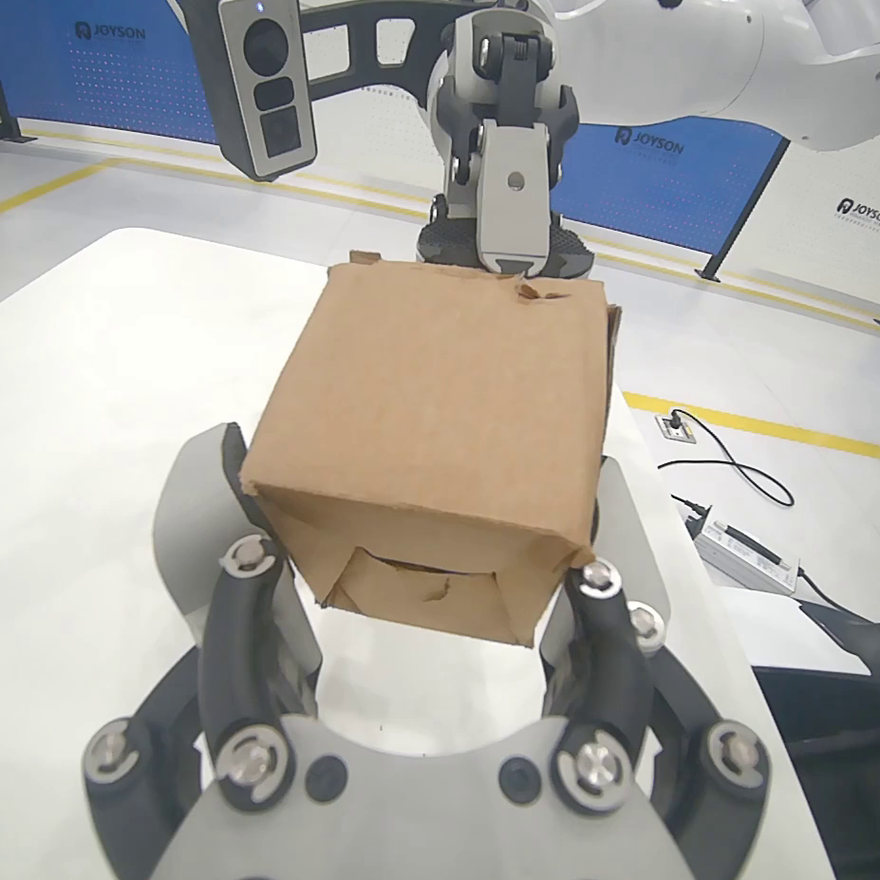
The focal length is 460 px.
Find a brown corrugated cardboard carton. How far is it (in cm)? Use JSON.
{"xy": [423, 460], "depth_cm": 8.9}
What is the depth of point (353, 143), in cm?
256.1
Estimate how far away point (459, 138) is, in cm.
19.1
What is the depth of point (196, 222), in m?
2.068
